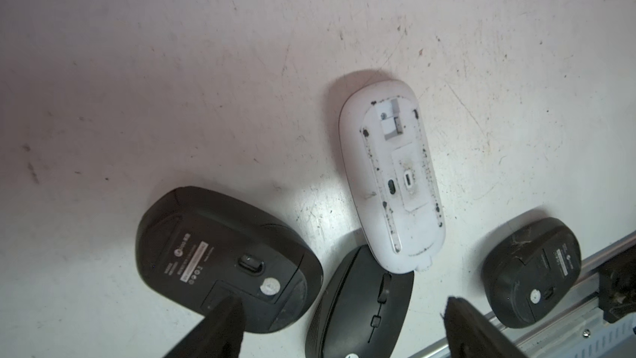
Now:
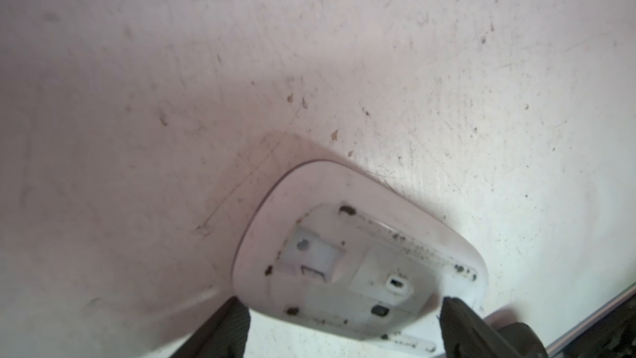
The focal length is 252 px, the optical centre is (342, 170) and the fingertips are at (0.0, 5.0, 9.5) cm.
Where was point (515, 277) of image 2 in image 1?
[545, 181]
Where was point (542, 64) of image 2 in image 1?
[549, 13]
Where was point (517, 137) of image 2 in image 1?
[536, 64]
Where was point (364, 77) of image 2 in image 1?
[437, 17]
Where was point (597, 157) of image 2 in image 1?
[603, 86]
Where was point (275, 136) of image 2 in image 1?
[390, 50]
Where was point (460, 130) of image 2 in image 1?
[495, 55]
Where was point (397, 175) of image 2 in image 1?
[456, 82]
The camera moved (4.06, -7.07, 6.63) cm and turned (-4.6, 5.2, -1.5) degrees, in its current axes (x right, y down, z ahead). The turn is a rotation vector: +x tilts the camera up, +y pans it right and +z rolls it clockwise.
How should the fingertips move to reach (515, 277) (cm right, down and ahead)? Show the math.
Match in image 1: (545, 181)
Lens distortion: small
Without the rotation = (545, 181) rotated by (4.6, -5.2, 1.5) degrees = (510, 165)
Parallax in y = 165 - 277 = -112 px
Pixels from centre = 165 - 170 = -5 px
Depth = (focal length * move down - pixels from centre * move ahead) / parallax = (252 * (-7.07) - (-5) * 6.63) / (-112) = (-1781.64 - (-33.15)) / (-112) = -1748.49 / (-112) = 15.6 cm
Right of the camera: about 10.7 cm
Down from the camera: about 6.2 cm
Offset = (right, down, depth) - fingertips = (10.7, 6.2, 15.6) - (0.0, 5.0, 9.5) = (10.7, 1.2, 6.1) cm
Between the fingers? no
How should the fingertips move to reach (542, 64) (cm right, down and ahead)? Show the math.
Match in image 1: (549, 13)
Lens distortion: small, but non-square pixels can throw off triangulation
Depth by eye: about 12.1 cm
Right of the camera: about 9.6 cm
Down from the camera: about -4.8 cm
Offset = (right, down, depth) - fingertips = (9.6, -4.8, 12.1) - (0.0, 5.0, 9.5) = (9.6, -9.8, 2.6) cm
Between the fingers? no
